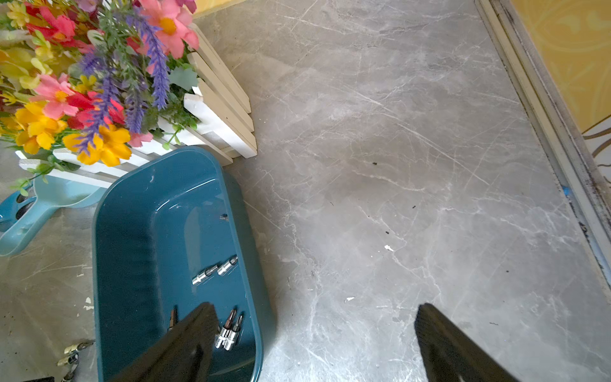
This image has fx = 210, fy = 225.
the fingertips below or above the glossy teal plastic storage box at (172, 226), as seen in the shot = below
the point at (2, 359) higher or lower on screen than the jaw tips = lower
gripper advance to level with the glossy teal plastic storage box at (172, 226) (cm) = 18.2
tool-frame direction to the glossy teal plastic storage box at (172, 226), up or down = down
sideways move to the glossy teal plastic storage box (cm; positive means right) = -19.6
